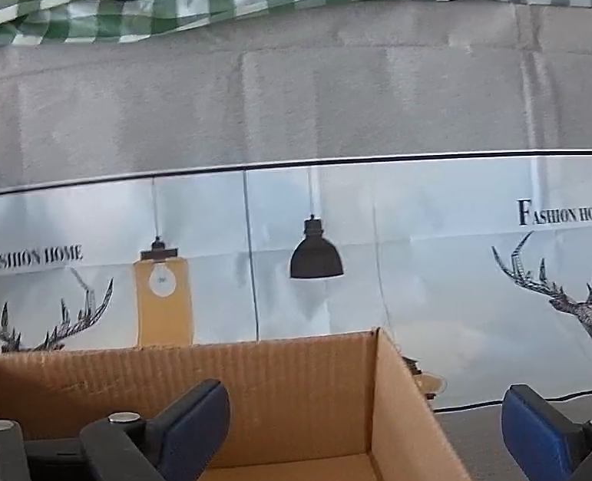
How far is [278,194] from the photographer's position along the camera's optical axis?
59.9 cm

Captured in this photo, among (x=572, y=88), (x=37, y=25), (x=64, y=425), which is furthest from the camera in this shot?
(x=572, y=88)

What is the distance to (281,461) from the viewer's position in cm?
37.7

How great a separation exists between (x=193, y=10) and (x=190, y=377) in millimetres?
389

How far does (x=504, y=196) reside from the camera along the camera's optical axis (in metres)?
0.608

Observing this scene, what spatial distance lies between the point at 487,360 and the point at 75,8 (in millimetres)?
551

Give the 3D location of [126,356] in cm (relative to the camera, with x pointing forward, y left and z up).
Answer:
(34.0, 10.6, -7.0)

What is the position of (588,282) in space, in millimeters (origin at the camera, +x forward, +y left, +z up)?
(597, -334, -47)

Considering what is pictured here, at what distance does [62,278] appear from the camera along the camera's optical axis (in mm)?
593

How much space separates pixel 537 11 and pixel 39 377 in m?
0.633

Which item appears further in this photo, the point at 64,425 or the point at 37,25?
the point at 37,25

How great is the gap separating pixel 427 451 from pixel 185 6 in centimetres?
49.0

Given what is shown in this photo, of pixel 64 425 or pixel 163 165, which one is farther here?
pixel 163 165

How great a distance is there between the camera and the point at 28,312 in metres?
0.587

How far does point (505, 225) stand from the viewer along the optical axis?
608 millimetres

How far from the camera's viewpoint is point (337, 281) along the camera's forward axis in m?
0.600

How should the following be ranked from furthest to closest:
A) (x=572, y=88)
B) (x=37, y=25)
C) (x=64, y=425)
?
1. (x=572, y=88)
2. (x=37, y=25)
3. (x=64, y=425)

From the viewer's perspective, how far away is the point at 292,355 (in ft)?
1.148

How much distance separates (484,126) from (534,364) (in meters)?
0.267

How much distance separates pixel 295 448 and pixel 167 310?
0.863ft

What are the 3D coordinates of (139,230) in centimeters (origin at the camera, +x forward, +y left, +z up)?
(59.2, 16.6, 1.1)

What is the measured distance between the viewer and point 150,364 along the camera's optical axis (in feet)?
1.126

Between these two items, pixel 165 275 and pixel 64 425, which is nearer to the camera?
pixel 64 425
